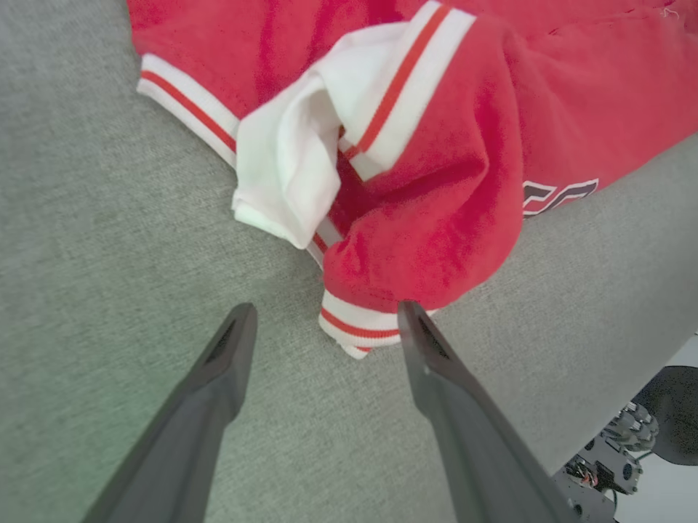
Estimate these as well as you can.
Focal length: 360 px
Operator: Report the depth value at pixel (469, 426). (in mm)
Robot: around 68 millimeters
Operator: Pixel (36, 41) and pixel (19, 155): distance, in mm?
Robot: around 53 millimeters
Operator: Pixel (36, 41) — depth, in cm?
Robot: around 13.7 centimeters
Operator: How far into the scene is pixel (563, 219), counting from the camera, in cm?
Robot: around 22.1 centimeters
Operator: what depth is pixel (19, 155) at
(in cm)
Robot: around 12.9 centimeters
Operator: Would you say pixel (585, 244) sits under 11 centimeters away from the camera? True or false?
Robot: false
